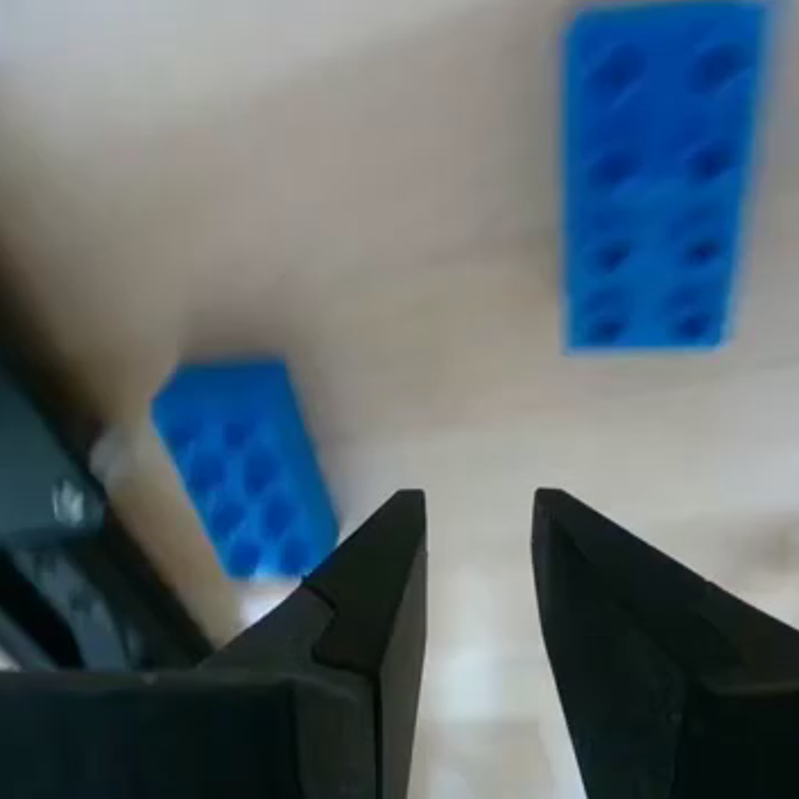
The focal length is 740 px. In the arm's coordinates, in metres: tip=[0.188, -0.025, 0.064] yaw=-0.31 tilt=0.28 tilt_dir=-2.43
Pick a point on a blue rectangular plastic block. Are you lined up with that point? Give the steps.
Blue rectangular plastic block: pixel (668, 59)
Going straight down, the gripper lands at: (493, 292)
Offset right in the picture ~ 0.027 m
Offset up in the picture ~ 0.057 m
Picture right, in the arm's axes = (cos(yaw), sin(yaw)) = (cos(-0.31), sin(-0.31)) = (0.952, -0.305)
Picture up, in the arm's axes = (-sin(yaw), cos(yaw)) = (0.305, 0.952)
Move = offset right * picture right + offset up * picture up = 0.027 * (0.952, -0.305) + 0.057 * (0.305, 0.952) = (0.043, 0.046) m
Target = tip + move = (0.188, -0.025) + (0.043, 0.046) = (0.231, 0.021) m
Distance to move = sqrt(0.043**2 + 0.046**2) = 0.063 m
Lined up (within 0.02 m)? 0.063 >= 0.02, so no
